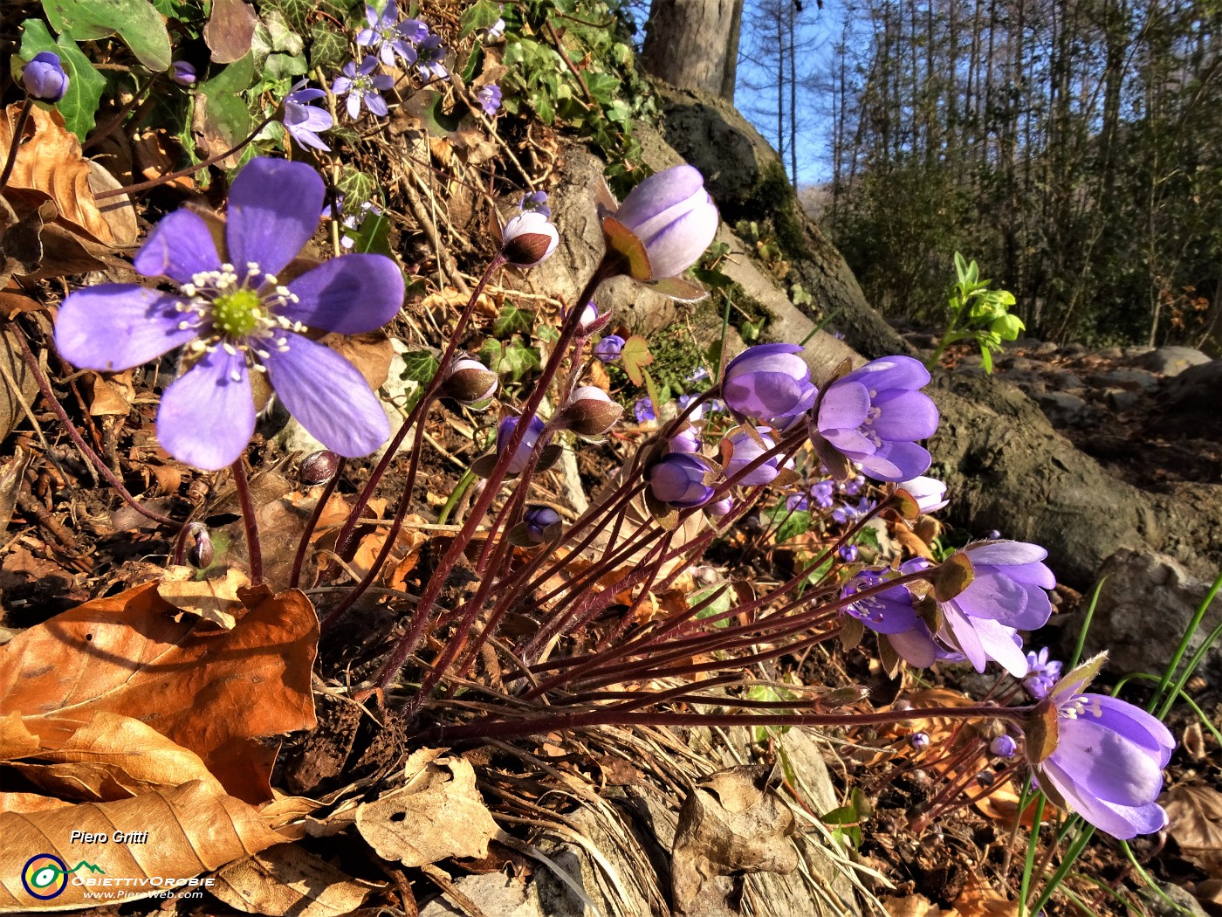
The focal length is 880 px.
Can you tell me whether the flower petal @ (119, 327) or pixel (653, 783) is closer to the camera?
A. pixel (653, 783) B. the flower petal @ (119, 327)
B. the flower petal @ (119, 327)
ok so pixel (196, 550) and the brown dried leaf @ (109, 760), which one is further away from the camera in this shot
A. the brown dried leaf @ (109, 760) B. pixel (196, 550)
B. pixel (196, 550)
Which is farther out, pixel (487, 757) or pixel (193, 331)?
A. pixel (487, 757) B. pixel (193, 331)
A. pixel (487, 757)
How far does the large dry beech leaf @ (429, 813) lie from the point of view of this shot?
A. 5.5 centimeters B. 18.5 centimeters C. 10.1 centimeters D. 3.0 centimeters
C. 10.1 centimeters
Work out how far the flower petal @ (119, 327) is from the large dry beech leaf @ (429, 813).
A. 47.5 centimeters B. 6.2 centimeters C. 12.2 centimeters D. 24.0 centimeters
B. 6.2 centimeters
